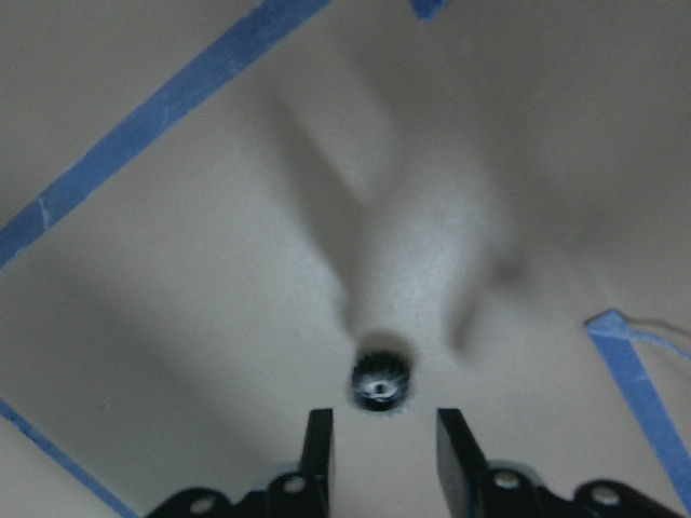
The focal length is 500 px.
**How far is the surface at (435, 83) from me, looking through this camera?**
approx. 0.132 metres

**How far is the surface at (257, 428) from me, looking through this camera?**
approx. 0.209 metres

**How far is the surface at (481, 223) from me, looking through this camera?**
approx. 0.149 metres

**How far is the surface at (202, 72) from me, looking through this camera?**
approx. 0.140 metres

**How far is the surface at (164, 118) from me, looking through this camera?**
approx. 0.148 metres

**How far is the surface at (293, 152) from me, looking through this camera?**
approx. 0.147 metres

